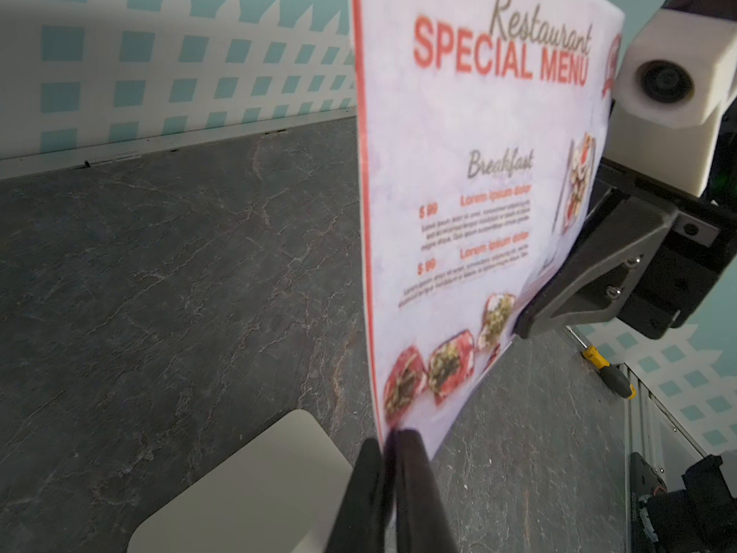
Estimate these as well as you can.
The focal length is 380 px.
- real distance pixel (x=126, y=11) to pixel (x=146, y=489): 360 mm
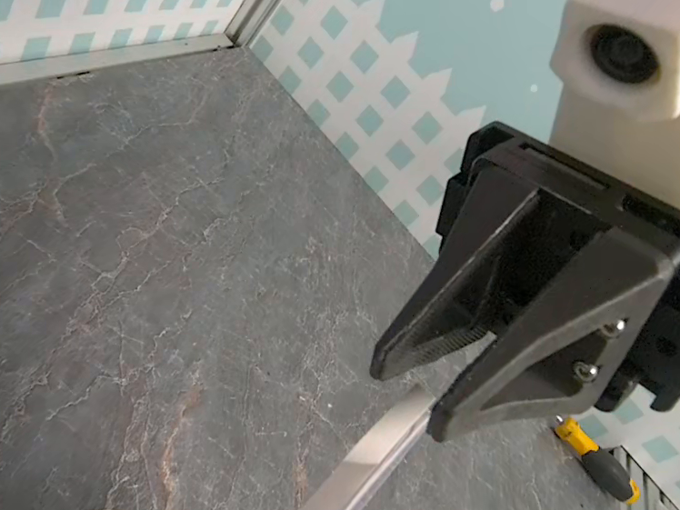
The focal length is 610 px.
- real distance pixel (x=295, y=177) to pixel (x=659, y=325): 528 mm
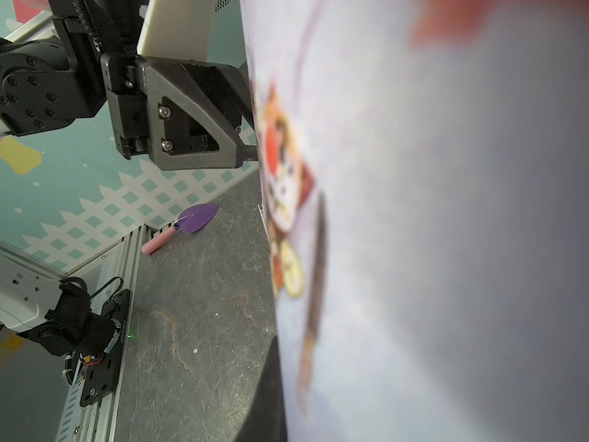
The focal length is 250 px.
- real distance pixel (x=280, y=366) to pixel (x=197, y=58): 199 mm
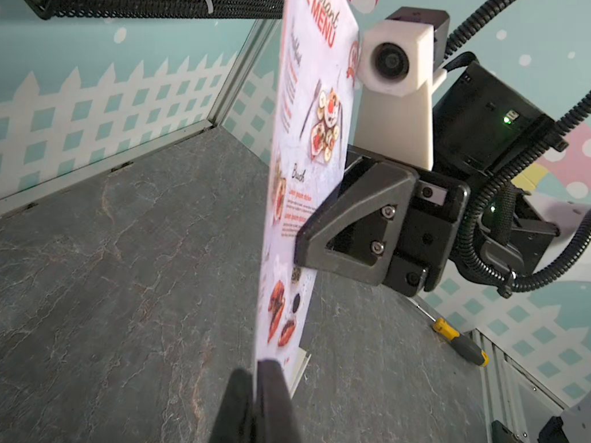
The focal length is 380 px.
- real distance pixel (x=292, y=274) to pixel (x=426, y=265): 100 mm
